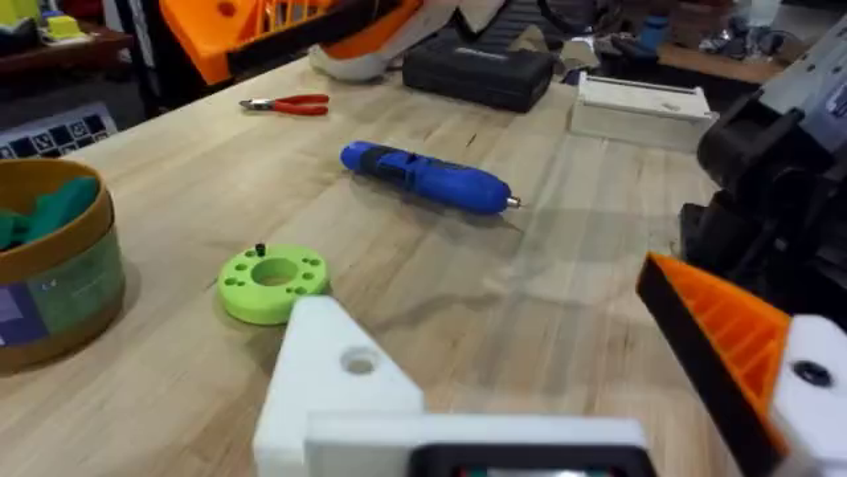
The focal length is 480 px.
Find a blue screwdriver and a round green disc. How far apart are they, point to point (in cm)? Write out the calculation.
Blue screwdriver: pixel (426, 178), depth ≈ 52.2 cm
Round green disc: pixel (273, 281), depth ≈ 41.6 cm
Offset in the image plane ≈ 16.9 cm
Depth offset = 52.2 − 41.6 = 10.6 cm
Total distance = √(offset in the image plane² + depth offset²) = √(16.9² + 10.6²) = 19.9 cm
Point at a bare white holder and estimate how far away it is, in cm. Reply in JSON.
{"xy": [347, 384], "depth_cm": 11.9}
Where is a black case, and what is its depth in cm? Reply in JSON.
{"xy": [479, 73], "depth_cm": 77.0}
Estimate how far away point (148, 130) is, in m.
0.65
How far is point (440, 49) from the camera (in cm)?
83.3
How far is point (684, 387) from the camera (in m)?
0.36
